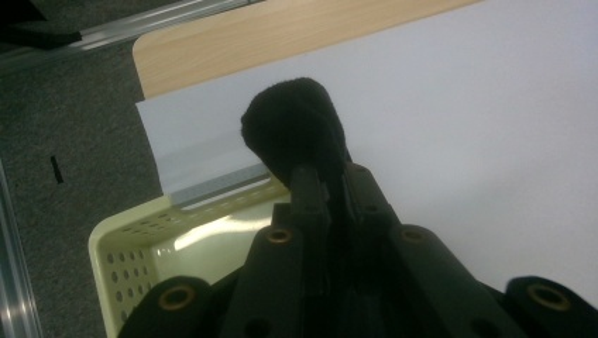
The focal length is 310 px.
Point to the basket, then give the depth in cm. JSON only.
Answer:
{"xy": [134, 247], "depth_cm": 27.7}

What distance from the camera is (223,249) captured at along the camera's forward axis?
1.022 feet

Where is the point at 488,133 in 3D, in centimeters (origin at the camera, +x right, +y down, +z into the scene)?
(22.0, -4.2, 35.4)

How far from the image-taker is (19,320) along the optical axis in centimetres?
91.5

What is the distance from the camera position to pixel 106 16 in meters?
1.153

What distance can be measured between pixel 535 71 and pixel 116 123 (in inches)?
45.75

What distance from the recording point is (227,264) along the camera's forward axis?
1.014 feet

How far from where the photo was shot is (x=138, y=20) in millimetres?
1154

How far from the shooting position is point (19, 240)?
972 millimetres

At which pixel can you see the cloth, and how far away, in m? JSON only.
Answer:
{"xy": [296, 130], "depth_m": 0.114}

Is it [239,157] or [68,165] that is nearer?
[239,157]

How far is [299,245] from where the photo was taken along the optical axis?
6.8 cm

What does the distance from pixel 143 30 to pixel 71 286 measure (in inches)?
36.35

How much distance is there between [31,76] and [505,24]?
4.639ft

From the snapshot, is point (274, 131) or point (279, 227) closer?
point (279, 227)

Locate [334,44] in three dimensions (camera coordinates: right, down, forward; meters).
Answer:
(0.043, -0.152, 0.371)

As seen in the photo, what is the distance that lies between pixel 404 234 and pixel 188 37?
0.400 m

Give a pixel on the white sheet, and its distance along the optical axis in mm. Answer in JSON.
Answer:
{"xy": [459, 141], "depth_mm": 350}

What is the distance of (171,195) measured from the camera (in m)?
0.240
